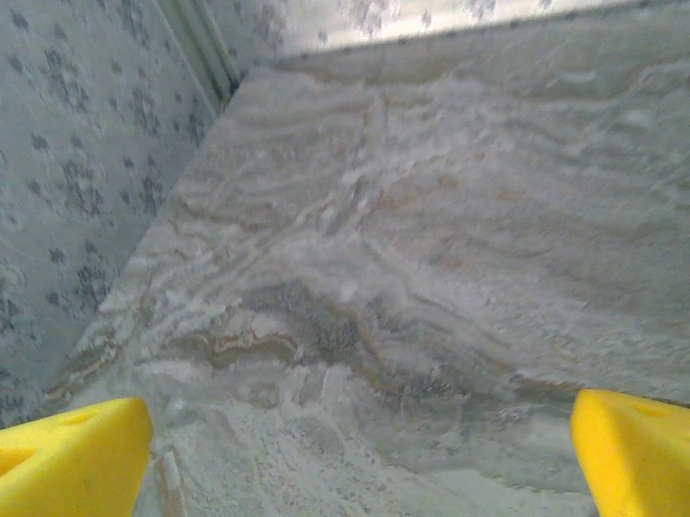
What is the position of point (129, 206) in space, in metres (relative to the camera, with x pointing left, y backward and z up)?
(0.212, -0.405, 0.051)

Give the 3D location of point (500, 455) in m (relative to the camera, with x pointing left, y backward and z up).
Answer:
(-0.065, -0.181, -0.084)

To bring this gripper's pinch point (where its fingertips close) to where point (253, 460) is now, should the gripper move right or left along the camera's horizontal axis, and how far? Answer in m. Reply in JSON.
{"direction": "left", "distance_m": 0.048}

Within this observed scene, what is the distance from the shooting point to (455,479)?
179 mm

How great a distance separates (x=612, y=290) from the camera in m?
0.217

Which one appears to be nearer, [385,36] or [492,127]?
[492,127]

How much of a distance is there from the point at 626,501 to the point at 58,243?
1.266ft

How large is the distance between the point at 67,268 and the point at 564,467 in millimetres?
367

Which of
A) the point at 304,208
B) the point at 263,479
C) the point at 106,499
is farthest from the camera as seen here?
the point at 304,208

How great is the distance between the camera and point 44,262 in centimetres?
32.2

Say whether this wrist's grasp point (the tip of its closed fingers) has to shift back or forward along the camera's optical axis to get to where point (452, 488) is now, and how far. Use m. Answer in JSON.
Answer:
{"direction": "forward", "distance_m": 0.084}

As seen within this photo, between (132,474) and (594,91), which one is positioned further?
(594,91)

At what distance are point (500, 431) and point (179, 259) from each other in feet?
0.795

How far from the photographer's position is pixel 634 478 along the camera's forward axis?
74mm

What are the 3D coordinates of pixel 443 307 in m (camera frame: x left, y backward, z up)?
(-0.052, -0.234, -0.027)

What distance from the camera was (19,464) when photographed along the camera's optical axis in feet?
0.207

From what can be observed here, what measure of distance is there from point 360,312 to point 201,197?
0.191 metres

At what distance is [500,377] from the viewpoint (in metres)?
0.202

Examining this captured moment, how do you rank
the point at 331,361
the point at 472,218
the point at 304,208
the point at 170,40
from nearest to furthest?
the point at 331,361
the point at 472,218
the point at 304,208
the point at 170,40

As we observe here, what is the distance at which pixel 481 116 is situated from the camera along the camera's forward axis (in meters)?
0.336

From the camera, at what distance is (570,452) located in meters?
0.175

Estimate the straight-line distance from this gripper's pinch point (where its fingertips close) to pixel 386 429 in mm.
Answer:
116

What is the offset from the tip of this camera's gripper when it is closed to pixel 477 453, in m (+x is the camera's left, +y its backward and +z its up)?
(-0.054, -0.090, -0.050)

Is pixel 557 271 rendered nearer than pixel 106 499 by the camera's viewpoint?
No

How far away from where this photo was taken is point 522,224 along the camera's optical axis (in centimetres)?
25.8

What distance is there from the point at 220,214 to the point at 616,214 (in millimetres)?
273

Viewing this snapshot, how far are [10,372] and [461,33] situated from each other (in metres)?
0.495
